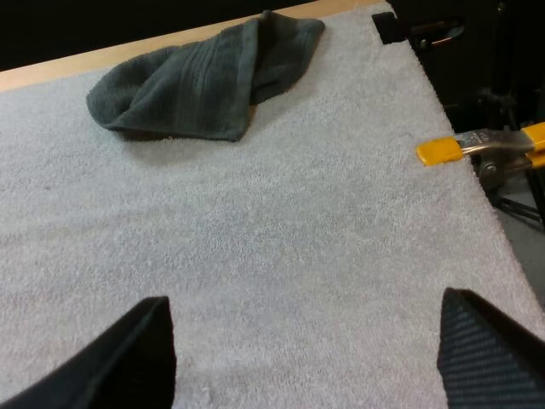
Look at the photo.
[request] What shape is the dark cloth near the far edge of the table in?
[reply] It is crumpled and folded into an irregular, elongated shape.
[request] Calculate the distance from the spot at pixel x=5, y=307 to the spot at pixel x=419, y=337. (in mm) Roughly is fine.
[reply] About 328 mm
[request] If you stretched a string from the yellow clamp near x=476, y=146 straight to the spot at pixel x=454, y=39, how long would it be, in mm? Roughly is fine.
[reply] About 213 mm
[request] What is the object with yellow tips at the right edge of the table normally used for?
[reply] Clamping things in place
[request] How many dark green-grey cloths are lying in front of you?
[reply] There is one dark green-grey cloth.
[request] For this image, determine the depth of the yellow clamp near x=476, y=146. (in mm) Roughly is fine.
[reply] About 464 mm
